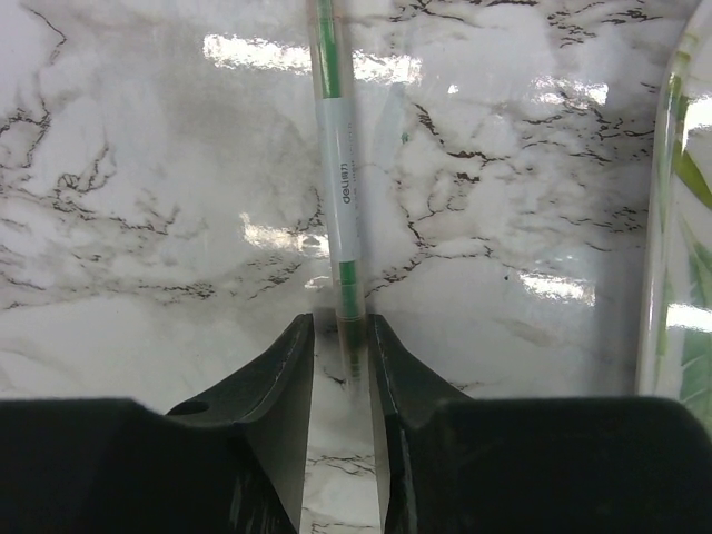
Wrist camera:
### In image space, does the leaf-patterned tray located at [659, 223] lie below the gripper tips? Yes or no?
No.

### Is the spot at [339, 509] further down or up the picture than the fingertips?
Down.

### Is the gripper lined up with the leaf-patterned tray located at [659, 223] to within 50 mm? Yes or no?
No.

